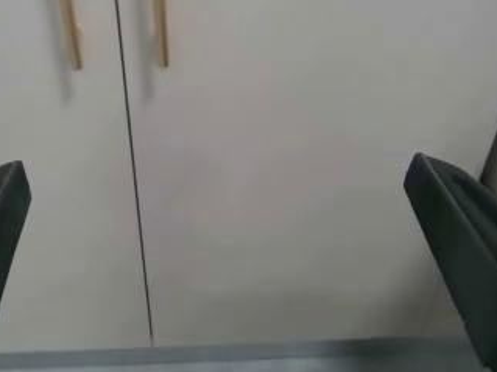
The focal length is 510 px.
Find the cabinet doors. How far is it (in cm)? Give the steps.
Position in the image: (310, 98)
Edge pixels: (133, 128), (496, 128)
Size in the image = 496 − 133 = 363 px
Physical size ≈ 39.8 cm
Depth = focal length × physical size / size in the image = 510 × 39.8 / 363 = 55.9 cm
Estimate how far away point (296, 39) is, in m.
0.491
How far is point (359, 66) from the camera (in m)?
0.509
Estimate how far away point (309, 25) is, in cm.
48.3
